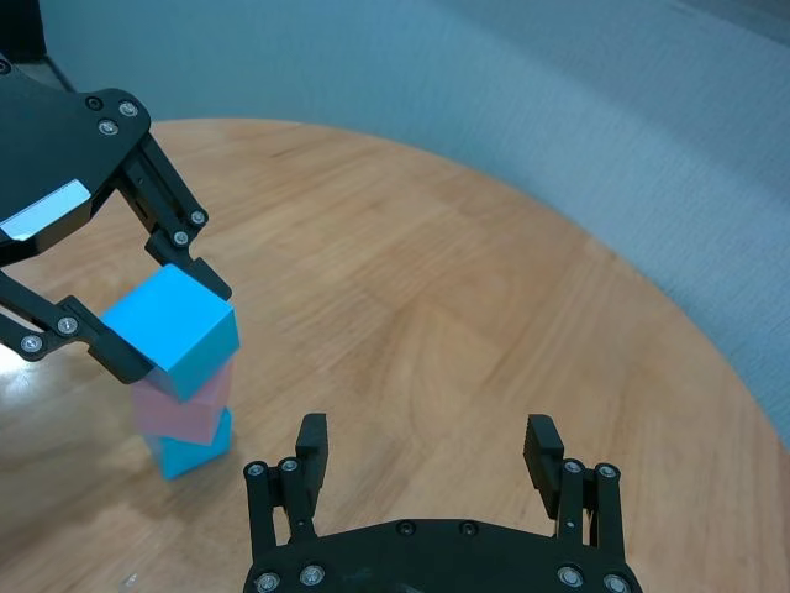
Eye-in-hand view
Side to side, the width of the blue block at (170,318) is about 3.0 centimetres.
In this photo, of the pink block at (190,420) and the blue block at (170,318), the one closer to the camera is the blue block.
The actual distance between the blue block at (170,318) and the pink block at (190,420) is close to 4.9 centimetres.
